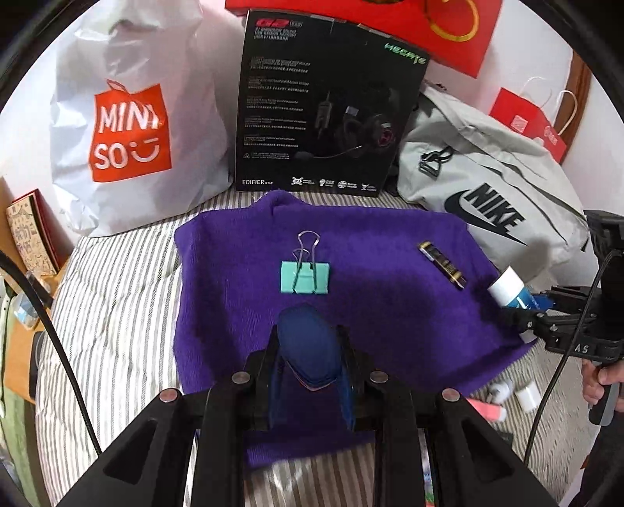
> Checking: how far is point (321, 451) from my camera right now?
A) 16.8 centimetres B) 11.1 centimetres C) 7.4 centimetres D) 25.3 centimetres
B)
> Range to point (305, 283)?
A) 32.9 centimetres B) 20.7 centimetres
B)
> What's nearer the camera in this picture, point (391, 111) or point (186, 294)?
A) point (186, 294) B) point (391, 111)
A)
